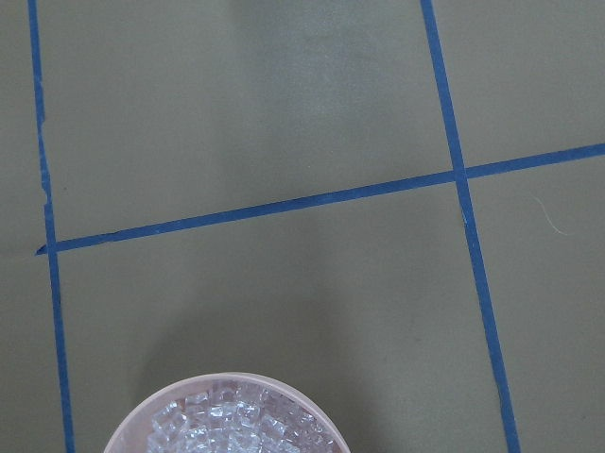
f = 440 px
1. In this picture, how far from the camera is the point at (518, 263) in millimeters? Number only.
381
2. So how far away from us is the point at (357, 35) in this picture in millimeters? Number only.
417
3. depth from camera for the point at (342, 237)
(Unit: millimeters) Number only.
403
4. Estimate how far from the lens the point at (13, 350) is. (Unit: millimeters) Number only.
438
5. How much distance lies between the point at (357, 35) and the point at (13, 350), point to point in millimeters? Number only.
462
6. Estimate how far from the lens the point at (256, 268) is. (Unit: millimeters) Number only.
411
